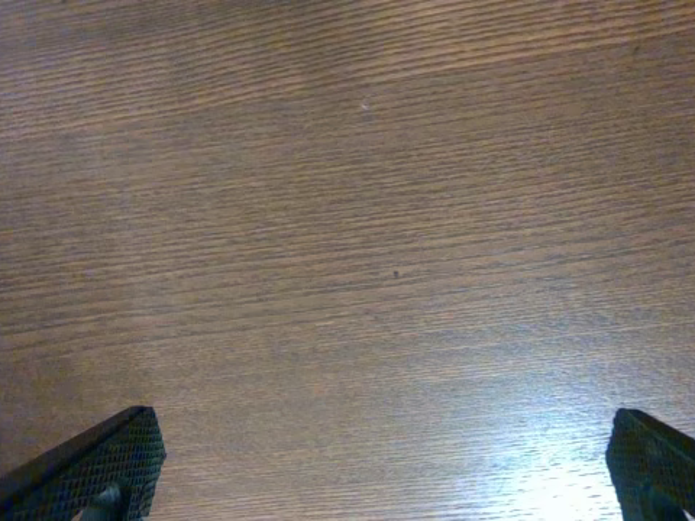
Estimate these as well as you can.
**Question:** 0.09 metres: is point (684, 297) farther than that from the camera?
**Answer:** Yes.

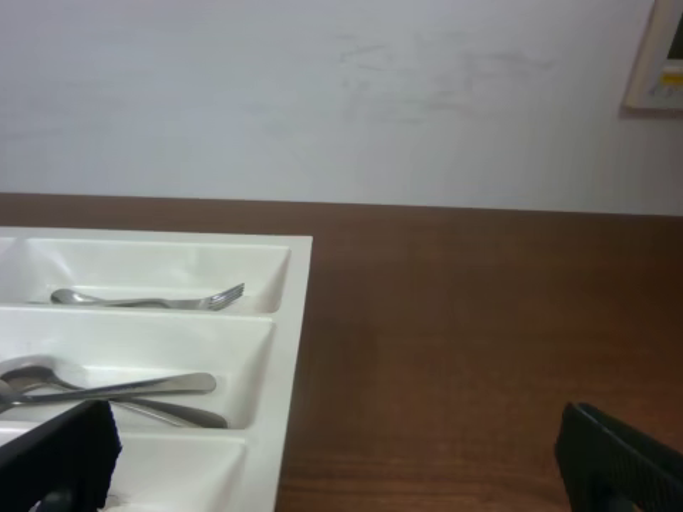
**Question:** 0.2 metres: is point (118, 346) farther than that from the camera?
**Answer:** Yes.

